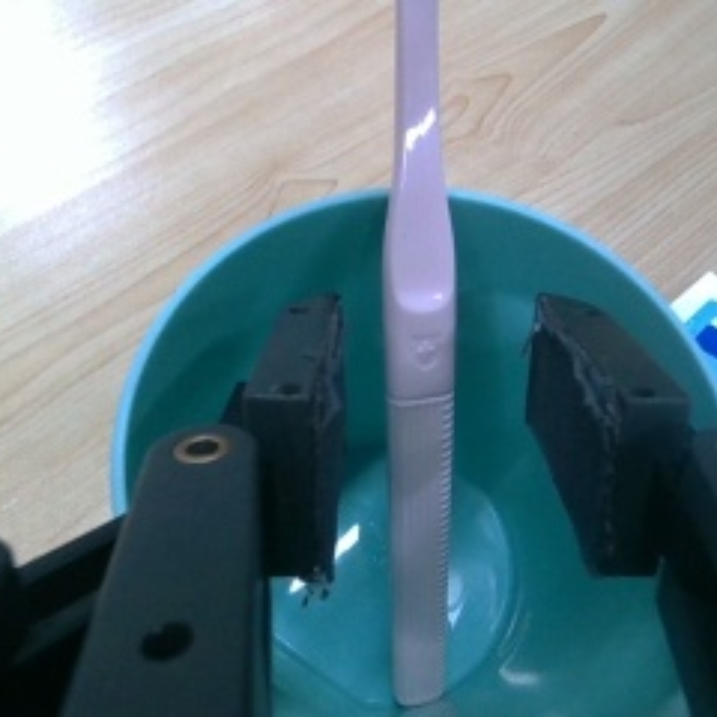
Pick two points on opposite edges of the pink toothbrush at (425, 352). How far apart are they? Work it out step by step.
Actual span ≈ 1.0 cm
Endpoints: (386, 352), (455, 352)
Apparent span = 455 − 386 = 69 px
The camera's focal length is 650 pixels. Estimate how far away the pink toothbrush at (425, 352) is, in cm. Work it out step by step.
Depth = focal length × actual span / apparent span = 650 × 1.0 / 69 = 9.4 cm
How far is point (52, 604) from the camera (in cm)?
6.5
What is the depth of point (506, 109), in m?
0.27
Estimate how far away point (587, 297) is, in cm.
11.1
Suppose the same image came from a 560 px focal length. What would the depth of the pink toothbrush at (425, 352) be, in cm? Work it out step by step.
Depth = focal length × actual span / apparent span = 560 × 1.0 / 69 = 8.1 cm
